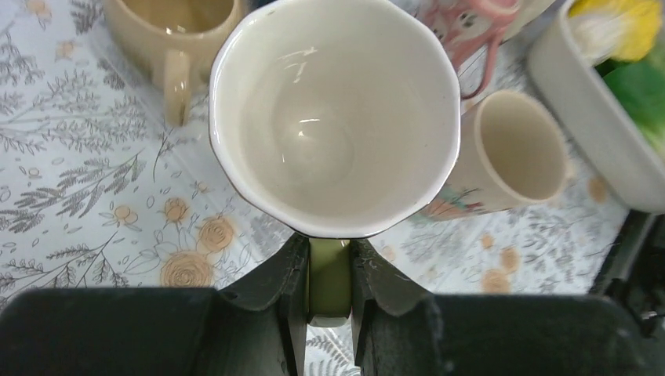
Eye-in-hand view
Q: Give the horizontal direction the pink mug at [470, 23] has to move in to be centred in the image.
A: left
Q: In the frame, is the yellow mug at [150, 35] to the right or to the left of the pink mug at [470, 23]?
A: left
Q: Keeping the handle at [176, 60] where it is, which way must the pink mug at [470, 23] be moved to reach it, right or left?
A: left
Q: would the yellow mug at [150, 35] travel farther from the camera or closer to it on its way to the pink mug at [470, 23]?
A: farther
